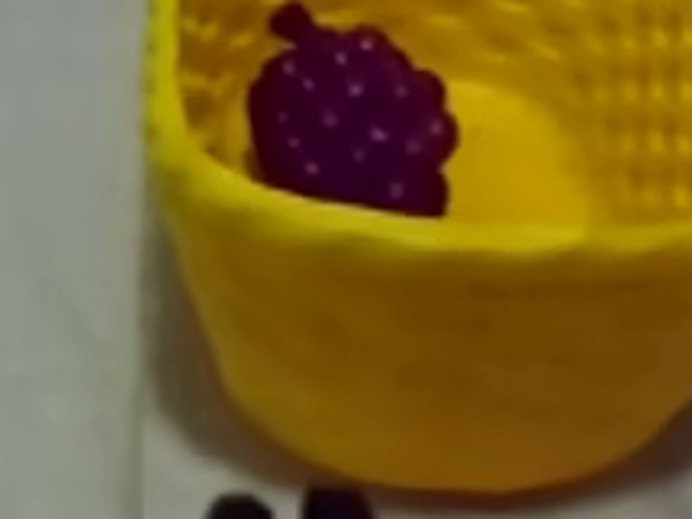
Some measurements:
<question>how far away is the yellow basket at (510, 327) from the camera in this shot
Use a full sentence.</question>
<answer>By my estimate, the yellow basket at (510, 327) is 0.275m from the camera.</answer>
<question>In the actual world, the spot at (523, 14) is how far from the yellow basket at (510, 327)? Use a full sentence.</question>
<answer>As the crow flies, the spot at (523, 14) to the yellow basket at (510, 327) is 0.214m.</answer>
<question>how far between the spot at (123, 378) and the spot at (580, 249)
Use a full sentence.</question>
<answer>Measured in 3D, the distance from the spot at (123, 378) to the spot at (580, 249) is 0.152m.</answer>
<question>Find the distance between the spot at (580, 249) and the camera. Use a full sentence.</question>
<answer>Relative to the camera, the spot at (580, 249) sits at a depth of 0.258m.</answer>
<question>Tell me the distance from the viewpoint to the spot at (523, 14). Use a full sentence.</question>
<answer>The camera is separated from the spot at (523, 14) by 0.459m.</answer>
